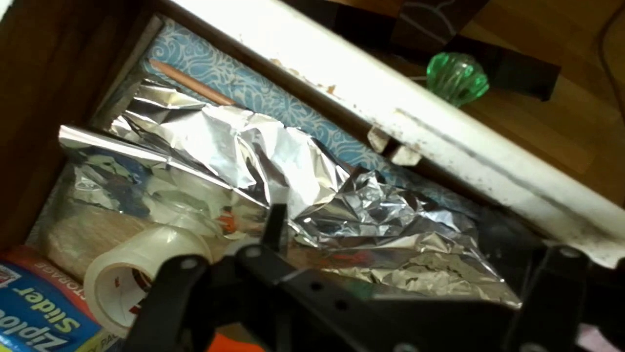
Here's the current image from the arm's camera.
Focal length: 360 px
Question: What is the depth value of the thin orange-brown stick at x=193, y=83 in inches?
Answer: About 9.3 inches.

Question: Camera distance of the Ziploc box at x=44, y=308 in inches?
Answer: About 8.9 inches.

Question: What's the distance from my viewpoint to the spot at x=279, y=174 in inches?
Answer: About 8.9 inches.

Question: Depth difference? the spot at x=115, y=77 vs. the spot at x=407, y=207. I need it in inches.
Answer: About 1.3 inches.

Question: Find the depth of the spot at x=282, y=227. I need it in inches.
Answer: About 5.3 inches.

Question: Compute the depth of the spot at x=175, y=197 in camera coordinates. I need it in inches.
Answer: About 8.5 inches.

